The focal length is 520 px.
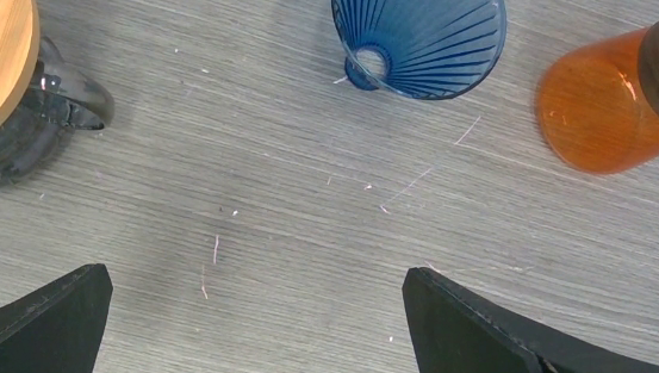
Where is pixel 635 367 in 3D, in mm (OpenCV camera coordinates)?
(46, 27, 82)

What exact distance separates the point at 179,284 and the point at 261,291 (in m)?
0.049

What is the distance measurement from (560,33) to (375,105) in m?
0.152

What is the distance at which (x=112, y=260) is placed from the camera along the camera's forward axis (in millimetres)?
285

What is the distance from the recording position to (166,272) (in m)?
0.293

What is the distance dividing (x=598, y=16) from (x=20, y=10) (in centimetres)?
38.5

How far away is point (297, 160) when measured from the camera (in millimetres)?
326

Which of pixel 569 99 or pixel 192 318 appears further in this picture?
pixel 569 99

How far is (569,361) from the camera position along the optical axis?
83mm

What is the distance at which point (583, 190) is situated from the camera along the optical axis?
1.247ft

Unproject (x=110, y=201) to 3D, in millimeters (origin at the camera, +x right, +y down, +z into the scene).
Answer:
(-129, 9, 290)

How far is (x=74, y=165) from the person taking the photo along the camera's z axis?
288mm

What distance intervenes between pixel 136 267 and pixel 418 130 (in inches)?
7.90

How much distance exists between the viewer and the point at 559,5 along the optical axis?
39.9cm

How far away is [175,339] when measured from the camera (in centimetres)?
28.8

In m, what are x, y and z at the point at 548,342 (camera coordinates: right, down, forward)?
(0.037, 0.027, 0.093)

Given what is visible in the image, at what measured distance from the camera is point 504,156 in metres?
0.367

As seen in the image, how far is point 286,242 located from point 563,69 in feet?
0.706

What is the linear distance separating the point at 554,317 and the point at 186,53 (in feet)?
0.969

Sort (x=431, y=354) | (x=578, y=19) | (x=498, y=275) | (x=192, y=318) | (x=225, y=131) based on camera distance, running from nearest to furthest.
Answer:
(x=431, y=354), (x=192, y=318), (x=225, y=131), (x=498, y=275), (x=578, y=19)

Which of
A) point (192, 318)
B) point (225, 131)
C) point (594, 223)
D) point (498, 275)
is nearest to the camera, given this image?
point (192, 318)

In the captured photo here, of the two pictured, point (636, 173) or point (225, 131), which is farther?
point (636, 173)

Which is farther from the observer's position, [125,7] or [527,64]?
[527,64]
